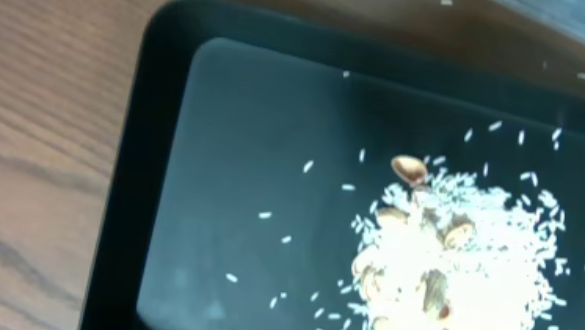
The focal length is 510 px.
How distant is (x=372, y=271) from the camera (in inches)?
10.30

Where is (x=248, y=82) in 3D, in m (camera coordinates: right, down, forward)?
(-0.021, -0.041, 0.268)

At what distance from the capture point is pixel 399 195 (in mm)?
261

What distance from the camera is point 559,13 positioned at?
9.89 inches

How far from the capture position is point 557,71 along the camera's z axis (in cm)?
25.8

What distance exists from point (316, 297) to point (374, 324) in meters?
0.034

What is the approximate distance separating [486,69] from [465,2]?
37 millimetres

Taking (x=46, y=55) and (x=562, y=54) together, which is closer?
(x=562, y=54)

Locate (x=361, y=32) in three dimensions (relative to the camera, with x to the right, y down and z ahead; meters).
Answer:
(0.036, -0.068, 0.266)

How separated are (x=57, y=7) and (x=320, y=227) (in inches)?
6.86

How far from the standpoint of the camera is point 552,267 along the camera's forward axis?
0.839ft

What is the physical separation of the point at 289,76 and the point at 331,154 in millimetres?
45

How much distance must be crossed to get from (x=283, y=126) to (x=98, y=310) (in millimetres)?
125

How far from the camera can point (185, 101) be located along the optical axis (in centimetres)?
27.1

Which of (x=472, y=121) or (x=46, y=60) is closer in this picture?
(x=472, y=121)

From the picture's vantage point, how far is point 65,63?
0.280 metres

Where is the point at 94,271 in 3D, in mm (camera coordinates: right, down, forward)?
(-88, 48, 238)

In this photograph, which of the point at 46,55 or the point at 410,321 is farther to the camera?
the point at 46,55

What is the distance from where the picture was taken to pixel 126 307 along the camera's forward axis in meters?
0.266

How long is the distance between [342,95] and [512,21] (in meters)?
0.097

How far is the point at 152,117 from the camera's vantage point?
0.828 ft
